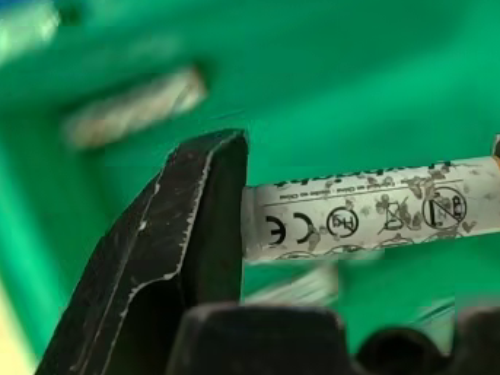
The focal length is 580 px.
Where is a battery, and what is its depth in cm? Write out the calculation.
Pixel: (303, 219)
Edge pixels: (371, 172), (380, 247)
Size in pixels = √((380 - 371)² + (247 - 172)²) = 76 px
Physical size ≈ 1.4 cm
Distance from the camera = focal length · physical size / size in pixels = 580 · 1.4 / 76 = 10.7 cm
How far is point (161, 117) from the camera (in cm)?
18.4
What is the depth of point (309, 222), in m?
0.10
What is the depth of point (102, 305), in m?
0.06
